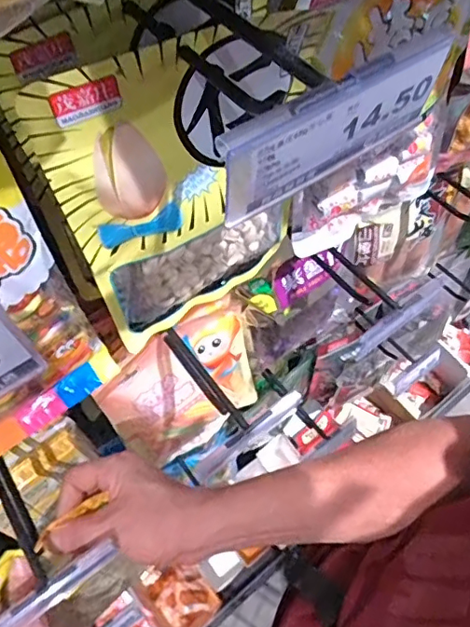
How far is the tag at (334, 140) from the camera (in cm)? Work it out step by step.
Opposite edges: (226, 223), (450, 31)
Actual size ≈ 10.6 cm
Size in the image = √((450 - 226)² + (223 - 31)²) = 295 px
Focal length ≈ 530 px
Depth = focal length × actual size / size in the image = 530 × 10.6 / 295 = 19.0 cm
